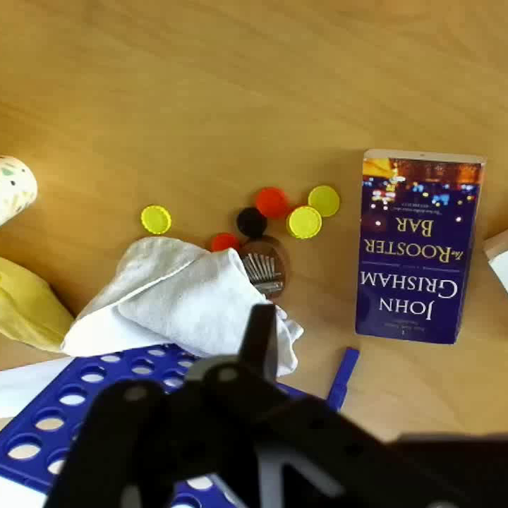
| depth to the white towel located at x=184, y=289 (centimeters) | 50.8 |
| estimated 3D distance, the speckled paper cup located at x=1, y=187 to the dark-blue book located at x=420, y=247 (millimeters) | 424 |
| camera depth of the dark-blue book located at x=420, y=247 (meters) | 0.491 |
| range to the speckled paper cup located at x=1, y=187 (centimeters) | 52.4 |
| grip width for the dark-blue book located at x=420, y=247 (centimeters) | 10.5 |
